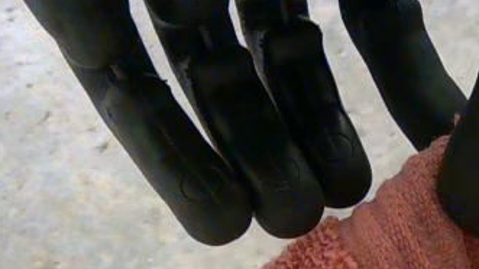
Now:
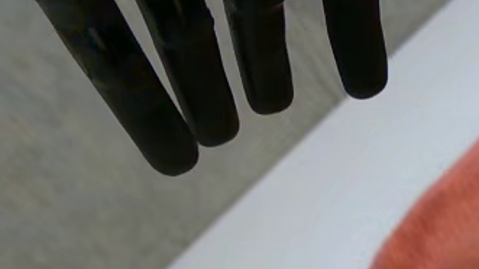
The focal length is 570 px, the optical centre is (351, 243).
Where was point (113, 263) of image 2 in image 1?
out of view
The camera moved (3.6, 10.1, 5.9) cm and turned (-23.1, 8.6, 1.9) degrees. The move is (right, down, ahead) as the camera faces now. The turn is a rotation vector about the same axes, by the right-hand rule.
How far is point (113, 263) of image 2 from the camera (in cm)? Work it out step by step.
In image 1: out of view, so can't triangulate
Depth by eye ≈ 58.1 cm
